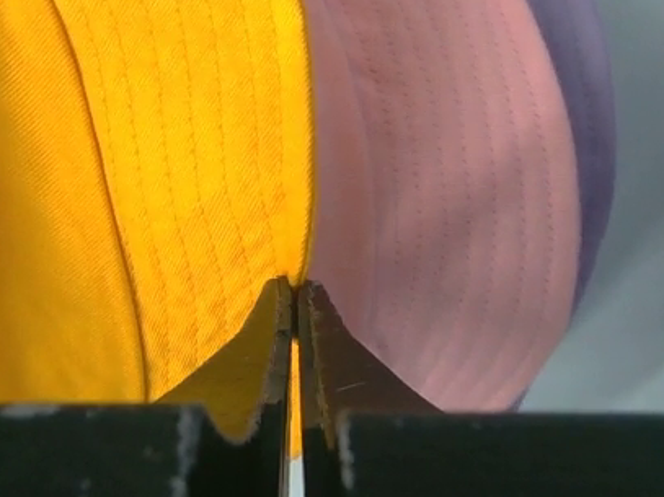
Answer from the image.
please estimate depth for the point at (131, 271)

Roughly 6 in.

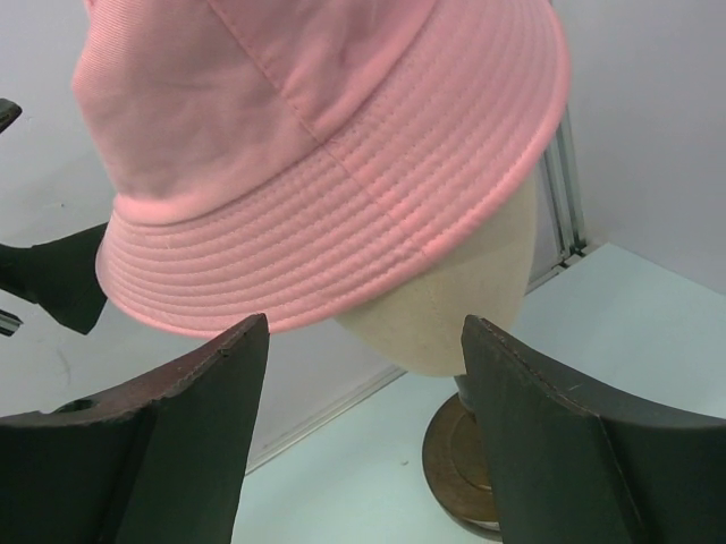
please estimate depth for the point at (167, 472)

Roughly 3 in.

